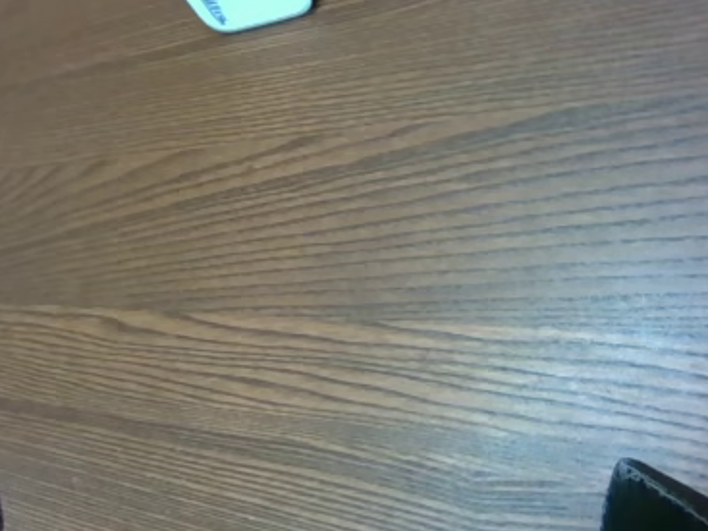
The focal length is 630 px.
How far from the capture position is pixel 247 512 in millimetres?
358

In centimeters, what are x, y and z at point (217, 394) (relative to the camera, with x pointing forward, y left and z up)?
(38.6, 8.6, -8.1)

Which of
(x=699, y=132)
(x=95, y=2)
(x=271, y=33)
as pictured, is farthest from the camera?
(x=95, y=2)

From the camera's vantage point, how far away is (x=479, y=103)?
0.368m

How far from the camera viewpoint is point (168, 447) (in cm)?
39.1

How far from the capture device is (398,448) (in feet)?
1.098

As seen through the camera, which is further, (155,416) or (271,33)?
(271,33)

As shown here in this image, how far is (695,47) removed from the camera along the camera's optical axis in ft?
1.083

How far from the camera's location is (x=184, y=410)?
15.48 inches

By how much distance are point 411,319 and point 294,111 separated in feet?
0.550

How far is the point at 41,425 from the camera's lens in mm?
438

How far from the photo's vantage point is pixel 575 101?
1.136 feet

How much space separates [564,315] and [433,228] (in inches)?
3.33

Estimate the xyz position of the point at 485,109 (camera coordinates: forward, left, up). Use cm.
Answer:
(36.6, -7.4, 9.0)

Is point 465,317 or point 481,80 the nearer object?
point 465,317

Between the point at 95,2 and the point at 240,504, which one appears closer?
the point at 240,504

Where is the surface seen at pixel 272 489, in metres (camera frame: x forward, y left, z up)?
(0.356, 0.047, -0.128)

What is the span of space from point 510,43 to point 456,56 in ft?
0.103

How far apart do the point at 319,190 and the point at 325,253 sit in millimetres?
43

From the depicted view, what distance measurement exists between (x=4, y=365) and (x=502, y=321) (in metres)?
0.381

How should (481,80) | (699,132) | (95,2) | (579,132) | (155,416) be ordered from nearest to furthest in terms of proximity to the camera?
(699,132) < (579,132) < (481,80) < (155,416) < (95,2)

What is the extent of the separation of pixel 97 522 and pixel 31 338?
0.154 metres

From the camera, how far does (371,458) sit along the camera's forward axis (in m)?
0.339
